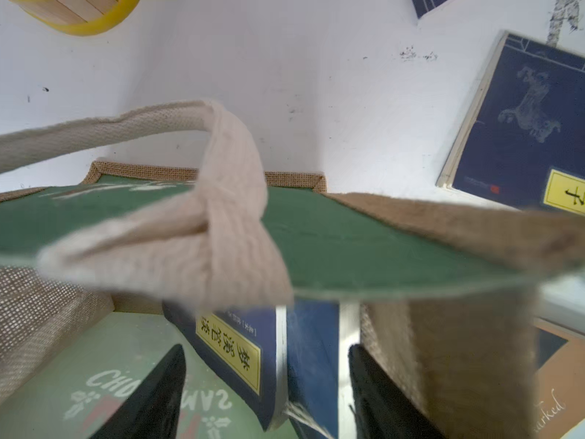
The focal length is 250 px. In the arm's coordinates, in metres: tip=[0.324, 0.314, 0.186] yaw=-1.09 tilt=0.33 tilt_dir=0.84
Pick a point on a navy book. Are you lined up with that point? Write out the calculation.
Navy book: pixel (537, 150)
Where the gripper would land: (289, 241)
Offset right in the image ~ 0.216 m
Offset up in the image ~ 0.086 m
Image right, in the arm's axes = (cos(yaw), sin(yaw)) = (cos(-1.09), sin(-1.09)) = (0.462, -0.887)
Image up, in the arm's axes = (-sin(yaw), cos(yaw)) = (0.887, 0.462)
Move = offset right * image right + offset up * image up = 0.216 * (0.462, -0.887) + 0.086 * (0.887, 0.462) = (0.176, -0.152) m
New position = tip + move = (0.324, 0.314) + (0.176, -0.152) = (0.500, 0.162) m
Length of the move = sqrt(0.176**2 + (-0.152)**2) = 0.233 m
Lined up (within 0.02 m)? 0.233 >= 0.02, so no
